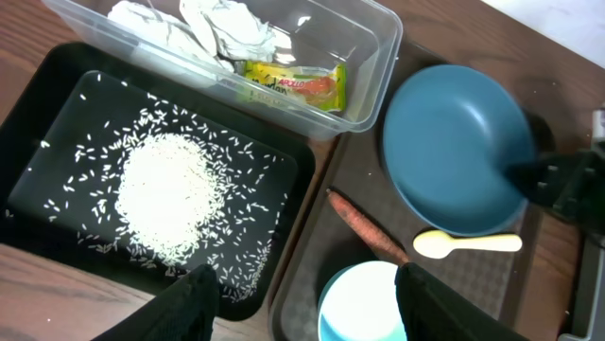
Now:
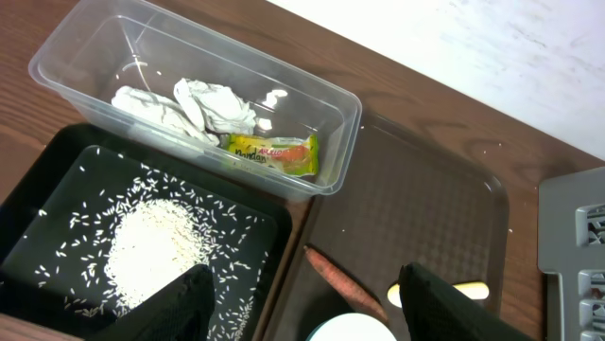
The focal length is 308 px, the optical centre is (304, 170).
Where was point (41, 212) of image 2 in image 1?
[43, 144]
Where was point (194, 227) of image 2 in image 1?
[207, 165]
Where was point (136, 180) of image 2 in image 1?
[143, 111]
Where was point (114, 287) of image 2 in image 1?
[127, 224]
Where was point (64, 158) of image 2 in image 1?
[62, 85]
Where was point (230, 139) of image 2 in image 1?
[246, 67]
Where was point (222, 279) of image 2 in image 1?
[239, 221]
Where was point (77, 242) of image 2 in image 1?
[85, 176]
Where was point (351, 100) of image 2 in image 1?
[390, 21]
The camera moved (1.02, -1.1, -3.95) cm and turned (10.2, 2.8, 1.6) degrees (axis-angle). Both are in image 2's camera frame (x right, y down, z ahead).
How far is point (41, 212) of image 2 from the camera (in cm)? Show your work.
In image 1: (43, 144)
Lens distortion: small
Corrected for the turn = (43, 144) rotated by (-10.2, -2.8, -1.6) degrees = (15, 207)
Parallax in x = 15 - 41 = -26 px
Pixels from centre = 15 - 304 = -289 px
Depth = (focal length · move right - pixels from centre · move ahead) / parallax = (308 · 1.02 - (-289) · (-3.95)) / (-26) = (314.16 - 1141.55) / (-26) = -827.39 / (-26) = 31.8 cm
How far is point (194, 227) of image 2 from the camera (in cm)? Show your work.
In image 1: (207, 165)
Lens distortion: small
Corrected for the turn = (207, 165) rotated by (-10.2, -2.8, -1.6) degrees = (189, 224)
Parallax in x = 189 - 194 = -5 px, too small to triangulate
Depth by eye ≈ 36.2 cm
